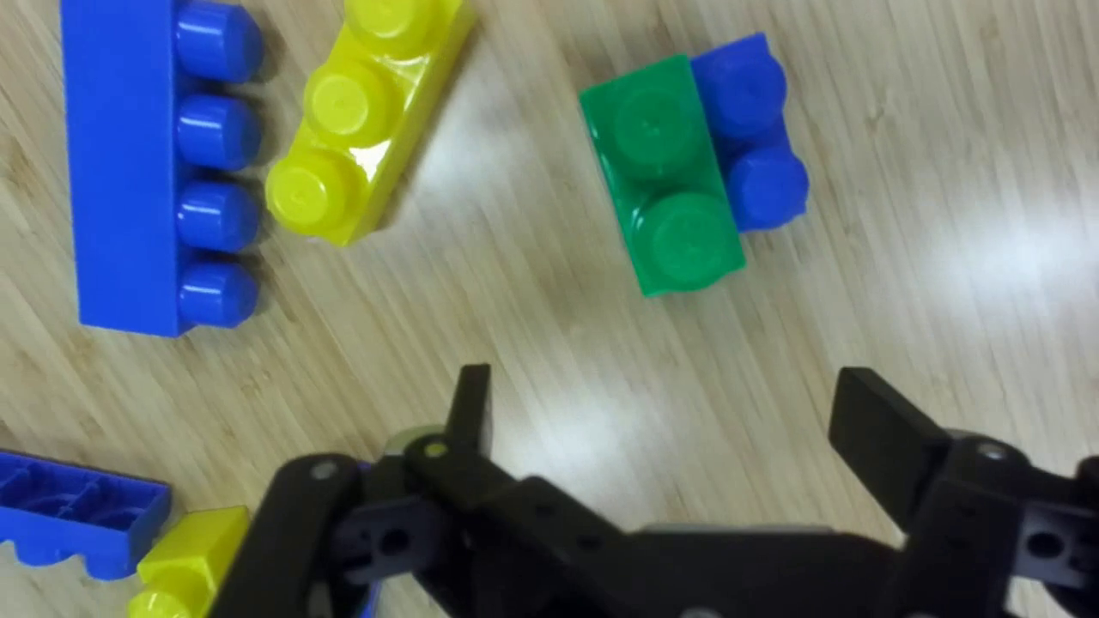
If the photo were rotated 180 degrees, would the blue square building block at (738, 71) be to the right or left of the yellow brick at (185, 565)?
left
Hit the blue square building block at (738, 71) from its right side, as seen in the image: would it move toward the picture's middle?
yes
A horizontal line sweeps up the photo from the bottom edge. Which of the green building block at (642, 108) or the yellow brick at (185, 565) does it touch first?
the yellow brick
If both were identical tools, which would look larger to this wrist camera, the green building block at (642, 108) or the yellow brick at (185, 565)?
the green building block
After trading the spots of the green building block at (642, 108) and the yellow brick at (185, 565), which way would the yellow brick at (185, 565) have moved in the picture, right or left?
right
